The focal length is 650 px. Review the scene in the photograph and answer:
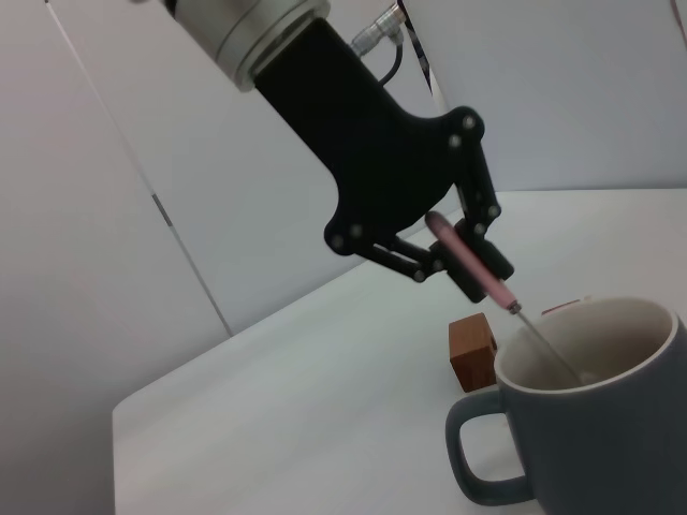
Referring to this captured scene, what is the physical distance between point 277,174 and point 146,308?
0.246 meters

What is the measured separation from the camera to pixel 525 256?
0.671 metres

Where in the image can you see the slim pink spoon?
(472,260)

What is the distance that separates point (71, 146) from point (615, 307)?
0.683 m

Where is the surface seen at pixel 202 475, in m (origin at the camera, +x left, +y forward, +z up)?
(0.121, 0.533, -0.177)

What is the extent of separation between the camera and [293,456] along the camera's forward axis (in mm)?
498

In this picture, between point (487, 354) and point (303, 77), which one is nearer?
point (303, 77)

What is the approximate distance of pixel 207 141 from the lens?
2.769 ft

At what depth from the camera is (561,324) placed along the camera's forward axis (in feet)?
1.059

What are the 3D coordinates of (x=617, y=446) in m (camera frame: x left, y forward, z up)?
(-0.108, 0.267, -0.076)

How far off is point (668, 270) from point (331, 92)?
344mm

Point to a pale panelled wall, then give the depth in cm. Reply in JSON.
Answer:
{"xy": [129, 162], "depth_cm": 81.4}

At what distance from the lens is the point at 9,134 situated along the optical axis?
0.764m

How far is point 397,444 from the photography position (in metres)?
0.451

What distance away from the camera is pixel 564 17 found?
679mm

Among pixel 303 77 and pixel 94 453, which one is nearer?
pixel 303 77

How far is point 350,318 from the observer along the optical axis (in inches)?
28.89

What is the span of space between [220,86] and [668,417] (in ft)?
2.327

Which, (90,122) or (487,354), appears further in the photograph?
(90,122)
